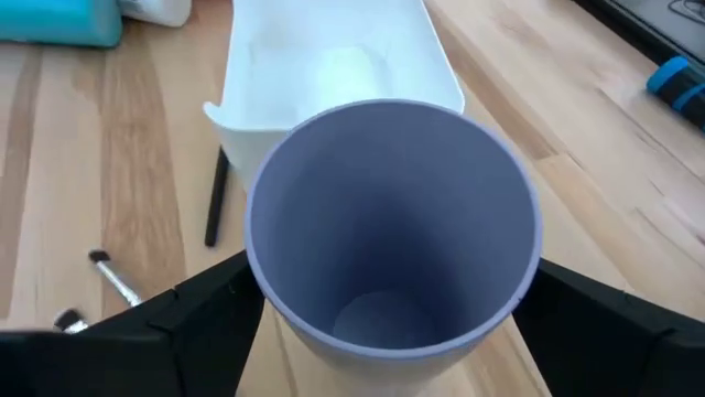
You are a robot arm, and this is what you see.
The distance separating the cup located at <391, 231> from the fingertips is 4.0cm.
